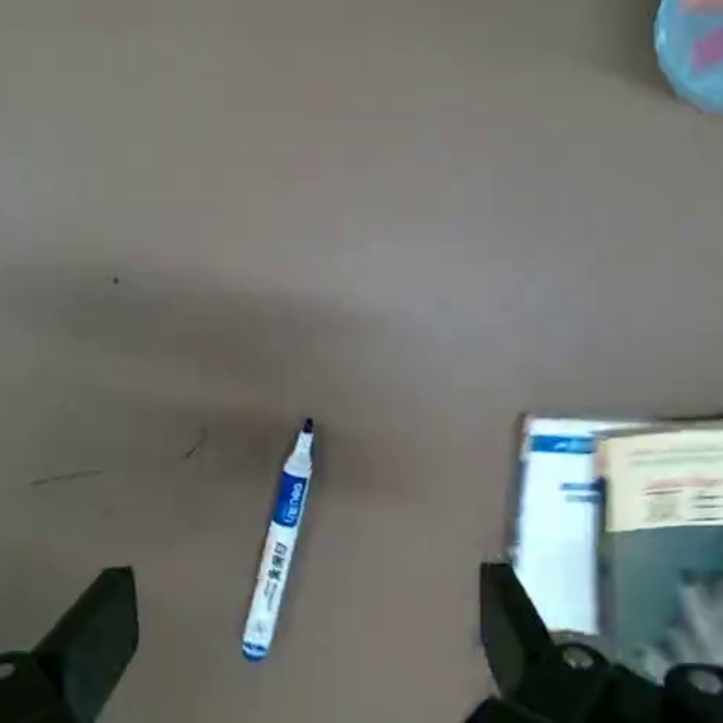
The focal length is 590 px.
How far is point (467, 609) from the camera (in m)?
0.325
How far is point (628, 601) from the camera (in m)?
0.299
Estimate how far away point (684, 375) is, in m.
0.313
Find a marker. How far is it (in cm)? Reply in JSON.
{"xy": [298, 467], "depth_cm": 30.9}
